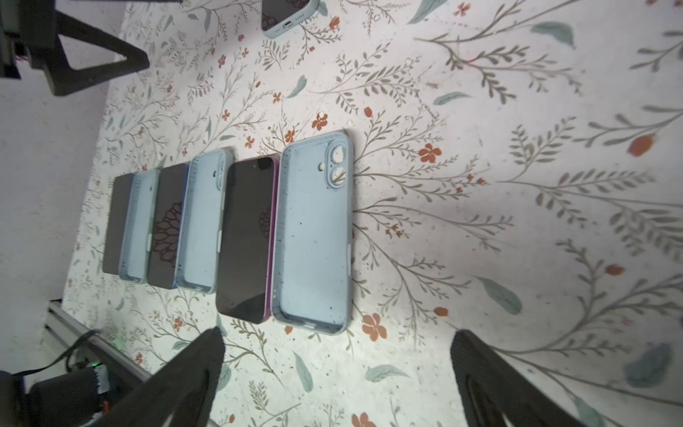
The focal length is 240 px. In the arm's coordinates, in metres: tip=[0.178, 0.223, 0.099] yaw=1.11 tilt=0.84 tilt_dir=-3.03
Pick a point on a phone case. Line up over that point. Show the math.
Phone case: at (311, 258)
Going straight down, the gripper lands at: (400, 308)
Offset right in the picture ≈ -0.073 m
Offset up in the picture ≈ 0.033 m
Picture right, in the arm's axes = (cos(yaw), sin(yaw)) = (cos(1.11), sin(1.11)) = (0.445, 0.896)
Picture up, in the arm's axes = (-sin(yaw), cos(yaw)) = (-0.896, 0.445)
Move = offset right × picture right + offset up × picture up = -0.073 × (0.445, 0.896) + 0.033 × (-0.896, 0.445) = (-0.062, -0.051) m
New position = tip + move = (0.178, 0.223) + (-0.062, -0.051) = (0.116, 0.172) m
Distance to move = √((-0.062)² + (-0.051)²) = 0.080 m
Lined up to begin with (within 0.02 m)? 0.080 ≥ 0.02, so no
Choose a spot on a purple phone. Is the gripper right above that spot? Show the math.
Purple phone: at (245, 257)
Going straight down, the gripper lands at: (400, 308)
Offset right in the picture ≈ -0.148 m
Offset up in the picture ≈ 0.035 m
Picture right, in the arm's axes = (cos(yaw), sin(yaw)) = (cos(1.11), sin(1.11)) = (0.445, 0.896)
Picture up, in the arm's axes = (-sin(yaw), cos(yaw)) = (-0.896, 0.445)
Move = offset right × picture right + offset up × picture up = -0.148 × (0.445, 0.896) + 0.035 × (-0.896, 0.445) = (-0.097, -0.117) m
New position = tip + move = (0.178, 0.223) + (-0.097, -0.117) = (0.081, 0.106) m
Distance to move = √((-0.097)² + (-0.117)²) = 0.152 m
Lined up (within 0.02 m)? 0.152 ≥ 0.02, so no
